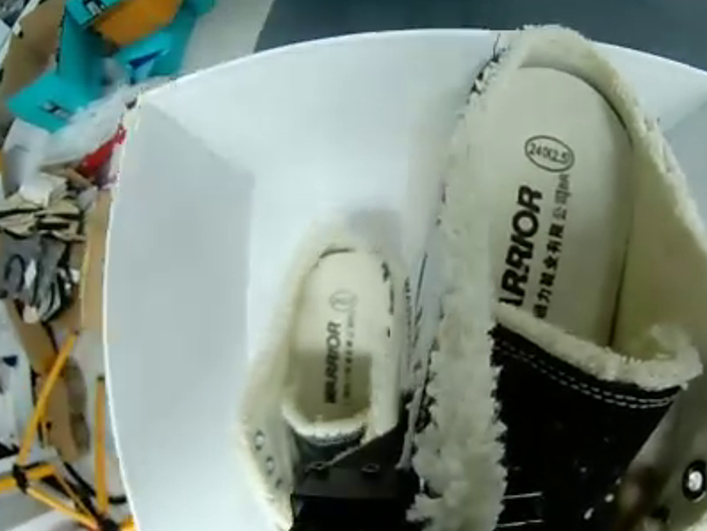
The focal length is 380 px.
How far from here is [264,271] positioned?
0.887 ft

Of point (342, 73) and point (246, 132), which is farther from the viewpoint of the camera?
point (246, 132)

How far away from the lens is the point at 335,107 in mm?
181

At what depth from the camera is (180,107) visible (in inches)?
6.74

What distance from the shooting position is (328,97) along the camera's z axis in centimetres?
17.1

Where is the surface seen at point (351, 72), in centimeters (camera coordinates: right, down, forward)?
(-0.3, -8.5, 15.1)

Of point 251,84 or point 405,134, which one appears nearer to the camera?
point 251,84

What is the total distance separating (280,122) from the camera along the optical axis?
0.193 meters

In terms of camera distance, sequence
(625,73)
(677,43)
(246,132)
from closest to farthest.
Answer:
(625,73)
(246,132)
(677,43)

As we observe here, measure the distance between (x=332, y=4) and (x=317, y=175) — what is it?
7.93 inches

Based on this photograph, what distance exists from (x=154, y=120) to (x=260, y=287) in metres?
0.143

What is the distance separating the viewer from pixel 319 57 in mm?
141

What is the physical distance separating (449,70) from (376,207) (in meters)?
0.126

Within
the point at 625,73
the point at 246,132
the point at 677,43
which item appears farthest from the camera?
the point at 677,43

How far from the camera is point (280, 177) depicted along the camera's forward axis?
0.266 metres

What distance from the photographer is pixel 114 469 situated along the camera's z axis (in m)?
1.076

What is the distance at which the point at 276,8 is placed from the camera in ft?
1.057

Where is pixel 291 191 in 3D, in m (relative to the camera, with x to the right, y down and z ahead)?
(-0.047, -0.054, 0.272)

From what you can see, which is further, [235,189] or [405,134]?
[235,189]

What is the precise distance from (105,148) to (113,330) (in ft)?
4.554

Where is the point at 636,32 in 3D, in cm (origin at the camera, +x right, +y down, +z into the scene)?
(27.6, -25.5, 25.2)

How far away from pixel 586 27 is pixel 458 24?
13.1 centimetres
